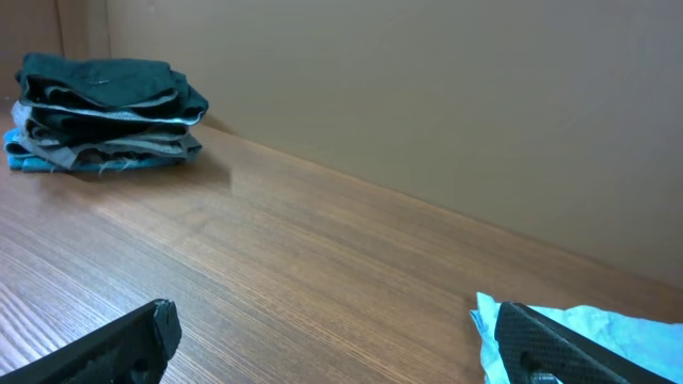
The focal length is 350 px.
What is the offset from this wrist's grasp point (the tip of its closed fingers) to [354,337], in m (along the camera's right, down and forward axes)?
(0.016, 0.105, 0.235)

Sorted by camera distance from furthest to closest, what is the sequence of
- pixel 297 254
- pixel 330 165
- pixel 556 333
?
pixel 330 165 → pixel 297 254 → pixel 556 333

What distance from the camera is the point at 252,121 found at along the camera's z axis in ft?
2.494

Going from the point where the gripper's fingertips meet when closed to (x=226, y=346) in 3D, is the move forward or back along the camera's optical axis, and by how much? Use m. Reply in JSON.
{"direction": "forward", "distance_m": 0.202}

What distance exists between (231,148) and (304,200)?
0.244 meters

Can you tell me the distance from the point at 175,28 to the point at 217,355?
0.746 meters

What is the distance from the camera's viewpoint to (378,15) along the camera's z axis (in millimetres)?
571

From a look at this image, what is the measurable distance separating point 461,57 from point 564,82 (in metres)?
0.149

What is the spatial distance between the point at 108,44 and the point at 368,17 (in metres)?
0.726

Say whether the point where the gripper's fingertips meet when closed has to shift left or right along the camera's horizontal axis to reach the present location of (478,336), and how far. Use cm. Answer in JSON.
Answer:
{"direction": "right", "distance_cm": 14.7}

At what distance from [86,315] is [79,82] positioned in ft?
1.321

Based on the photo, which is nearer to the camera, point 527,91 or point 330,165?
point 527,91

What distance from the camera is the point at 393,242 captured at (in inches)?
19.53

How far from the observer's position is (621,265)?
1.750 ft

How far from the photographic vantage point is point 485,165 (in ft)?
1.887

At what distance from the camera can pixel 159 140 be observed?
54.5cm

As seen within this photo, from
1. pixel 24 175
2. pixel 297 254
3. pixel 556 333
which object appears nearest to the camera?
pixel 556 333

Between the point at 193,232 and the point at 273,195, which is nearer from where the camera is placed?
the point at 193,232

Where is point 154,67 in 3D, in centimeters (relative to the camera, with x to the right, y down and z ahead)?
(-31.6, -21.2, 59.0)

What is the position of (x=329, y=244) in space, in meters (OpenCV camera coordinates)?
(-0.012, 0.072, 0.463)

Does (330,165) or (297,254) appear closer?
(297,254)

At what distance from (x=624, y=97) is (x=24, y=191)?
81.4cm

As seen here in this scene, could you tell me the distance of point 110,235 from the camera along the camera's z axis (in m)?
0.402

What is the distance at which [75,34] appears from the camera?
847 millimetres

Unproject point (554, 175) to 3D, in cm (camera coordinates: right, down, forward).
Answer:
(33.6, -2.4, 53.4)

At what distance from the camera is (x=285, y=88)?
694 mm

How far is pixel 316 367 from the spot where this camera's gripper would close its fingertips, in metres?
0.231
